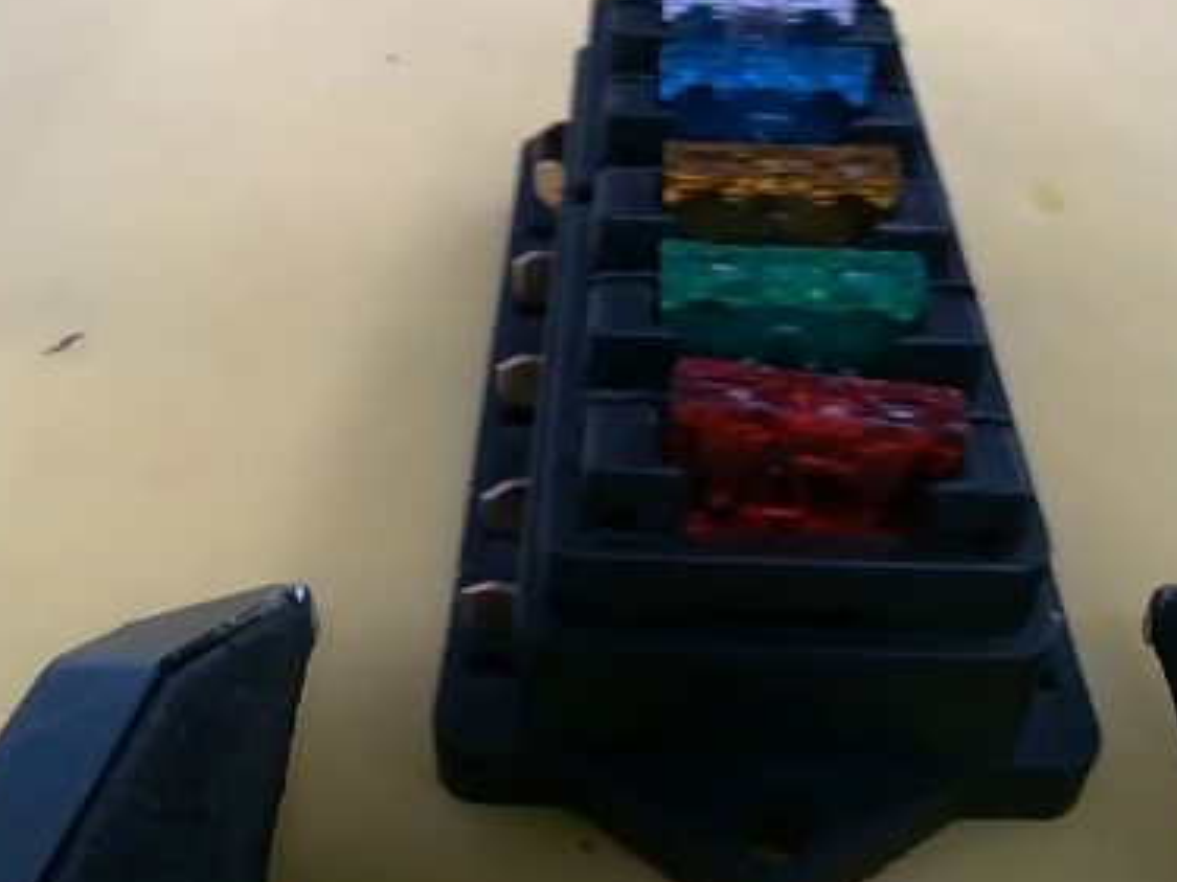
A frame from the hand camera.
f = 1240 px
**Question:** Depth of the blue fuse at 726,89 from the viewer?
**Answer:** 12.1 cm.

**Question:** Guess the length of the blue fuse at 726,89.
**Answer:** 2.1 cm.

**Question:** So how far away from us is the green fuse at 776,306 in this picture?
**Answer:** 10.0 cm.

